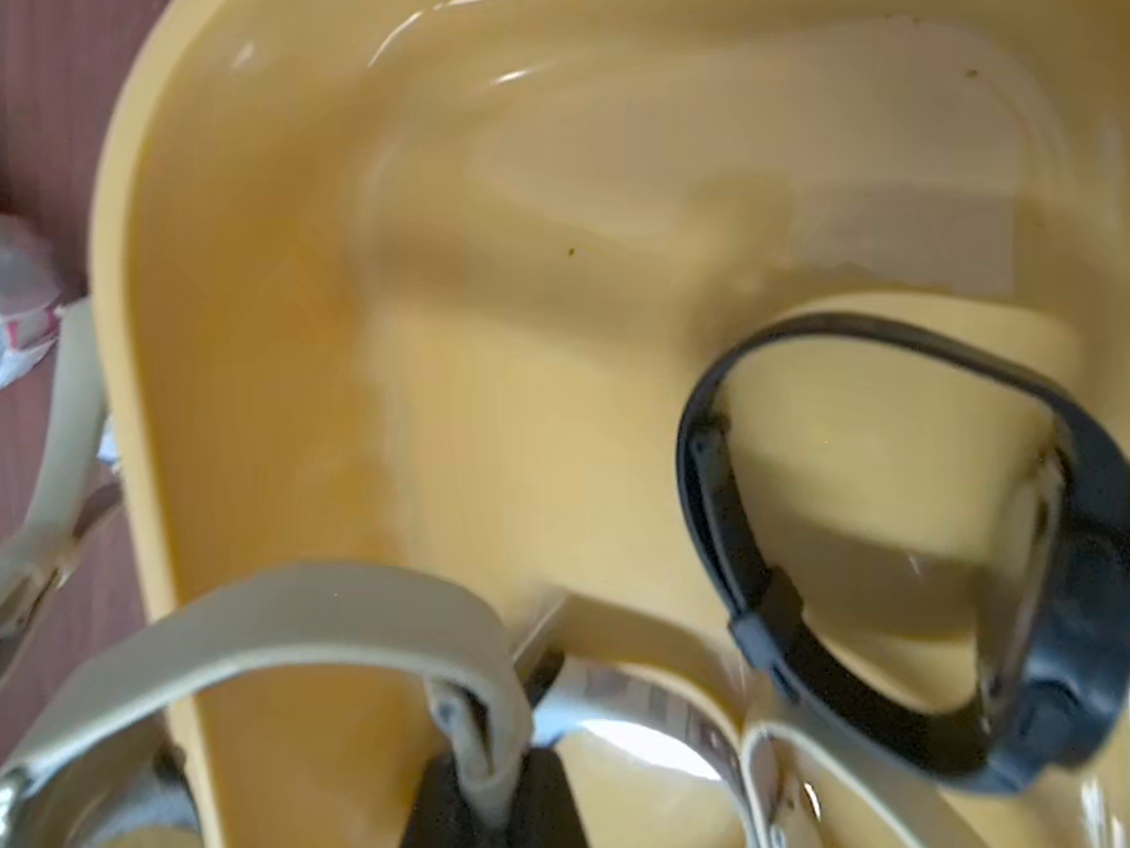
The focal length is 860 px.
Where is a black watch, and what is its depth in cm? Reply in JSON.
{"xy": [1042, 710], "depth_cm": 11.9}
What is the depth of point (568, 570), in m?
0.18
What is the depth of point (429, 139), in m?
0.17
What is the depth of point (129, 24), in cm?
18.6
